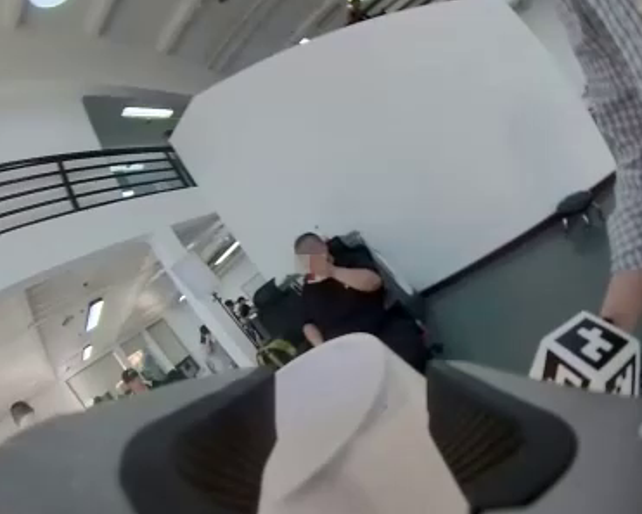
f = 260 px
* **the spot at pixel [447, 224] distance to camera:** 2.10 m
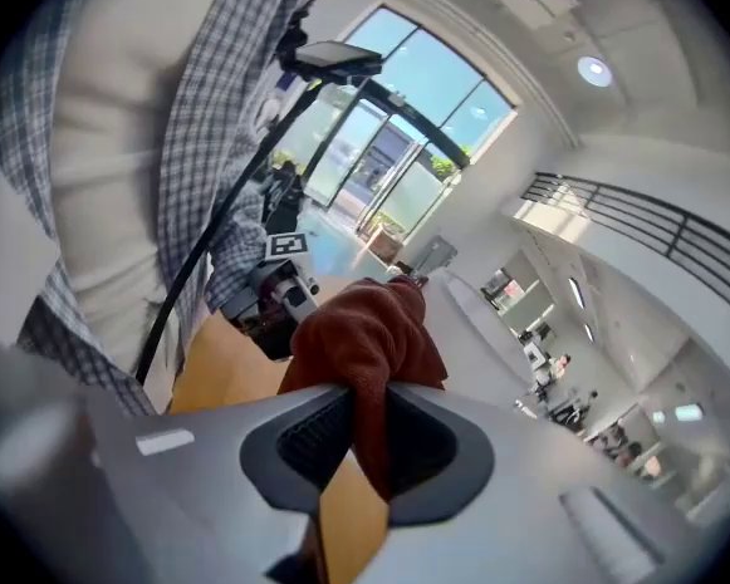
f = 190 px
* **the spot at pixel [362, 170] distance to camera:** 3.34 m
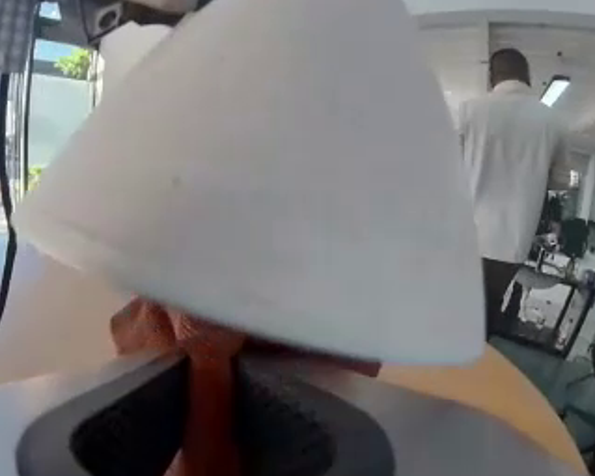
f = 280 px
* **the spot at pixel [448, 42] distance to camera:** 2.30 m
